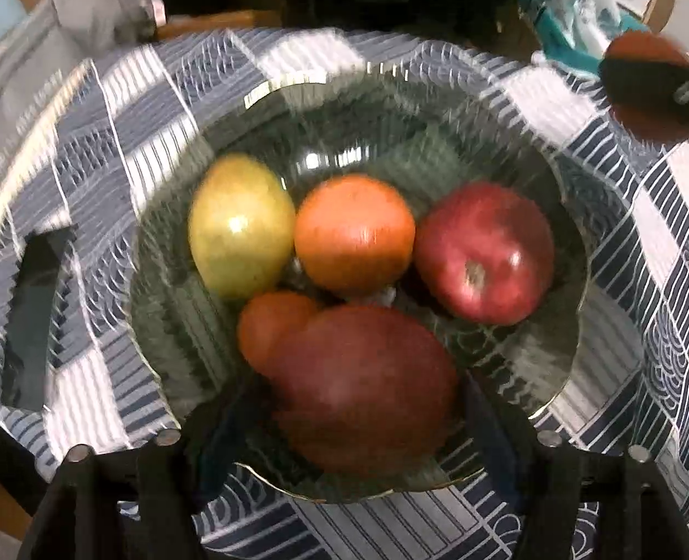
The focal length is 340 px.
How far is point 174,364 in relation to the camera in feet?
0.528

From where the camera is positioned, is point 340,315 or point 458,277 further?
point 458,277

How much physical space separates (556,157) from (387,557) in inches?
11.24

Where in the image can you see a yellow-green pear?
(239, 225)

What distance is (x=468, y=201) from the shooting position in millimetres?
144

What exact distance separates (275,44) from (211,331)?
0.243 m

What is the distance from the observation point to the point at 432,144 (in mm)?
222

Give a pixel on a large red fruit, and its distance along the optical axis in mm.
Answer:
[365,393], 98 mm

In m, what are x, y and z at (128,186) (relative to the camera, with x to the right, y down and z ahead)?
(-0.180, -0.077, 0.232)

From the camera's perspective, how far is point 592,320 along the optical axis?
0.163 m

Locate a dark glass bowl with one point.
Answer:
(535, 365)

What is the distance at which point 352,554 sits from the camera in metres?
0.133

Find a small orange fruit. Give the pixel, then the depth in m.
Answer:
(271, 327), 0.149 m

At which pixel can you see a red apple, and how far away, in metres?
[486,253], 0.134 metres

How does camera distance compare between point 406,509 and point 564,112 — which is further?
point 564,112

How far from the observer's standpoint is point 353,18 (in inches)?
22.11

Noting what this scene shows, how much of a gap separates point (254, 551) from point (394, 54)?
0.368 meters

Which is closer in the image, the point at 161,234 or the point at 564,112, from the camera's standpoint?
the point at 161,234

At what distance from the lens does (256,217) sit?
160 mm

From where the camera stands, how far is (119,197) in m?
0.229

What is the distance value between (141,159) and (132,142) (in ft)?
0.090

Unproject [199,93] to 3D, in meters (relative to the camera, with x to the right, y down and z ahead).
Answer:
(-0.131, -0.165, 0.248)
